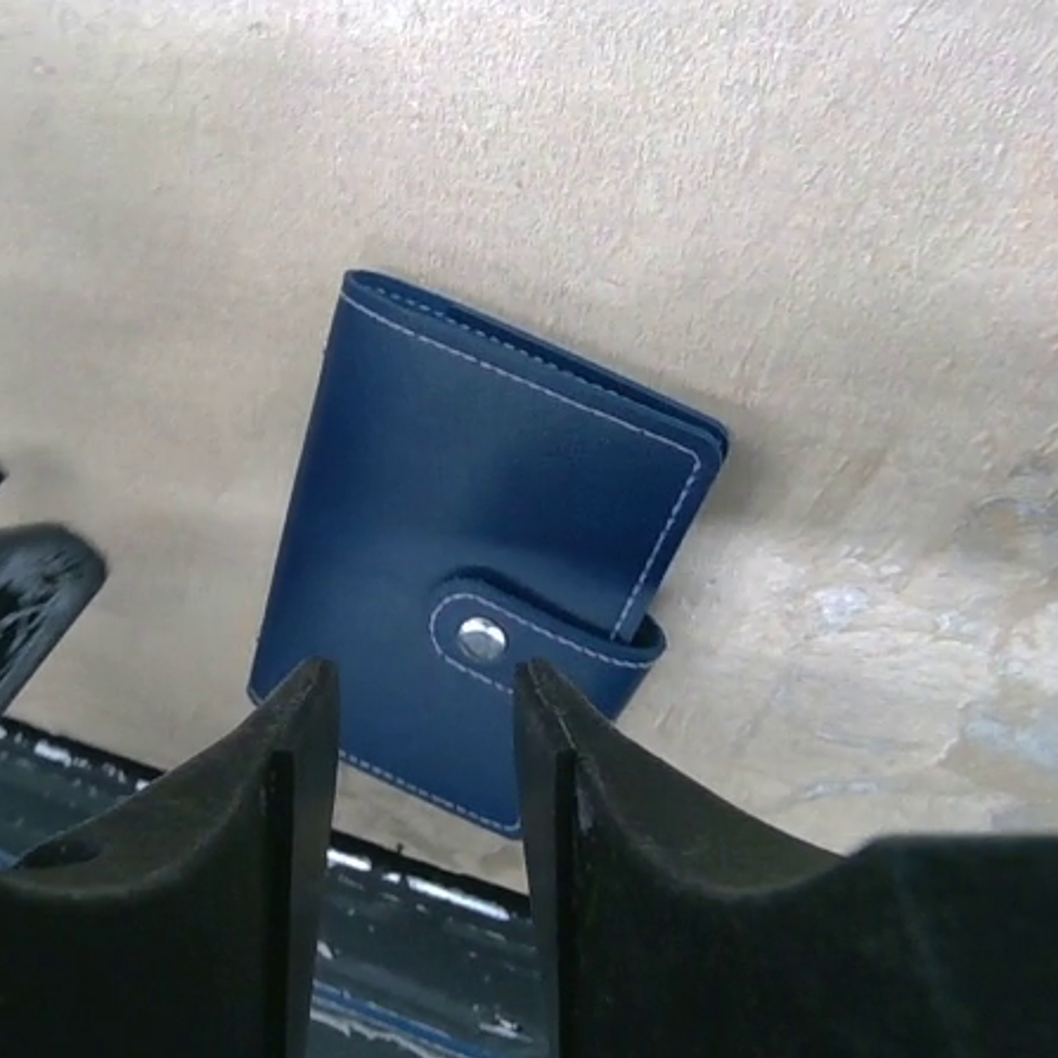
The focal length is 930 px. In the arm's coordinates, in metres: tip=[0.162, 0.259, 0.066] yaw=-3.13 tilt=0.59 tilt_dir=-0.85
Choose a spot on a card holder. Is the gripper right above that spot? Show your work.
Card holder: at (498, 495)
Going straight down, the gripper lands at: (494, 595)
Offset right in the image ≈ -0.001 m
Offset up in the image ≈ 0.019 m
Image right, in the arm's axes = (cos(yaw), sin(yaw)) = (cos(-3.13), sin(-3.13)) = (-1.000, -0.012)
Image up, in the arm's axes = (-sin(yaw), cos(yaw)) = (0.012, -1.000)
Move = offset right × image right + offset up × image up = -0.001 × (-1.000, -0.012) + 0.019 × (0.012, -1.000) = (0.001, -0.019) m
New position = tip + move = (0.162, 0.259) + (0.001, -0.019) = (0.163, 0.240) m
Length of the move = √(0.001² + (-0.019)²) = 0.019 m
Lined up (within 0.02 m)? 0.019 < 0.02, so yes
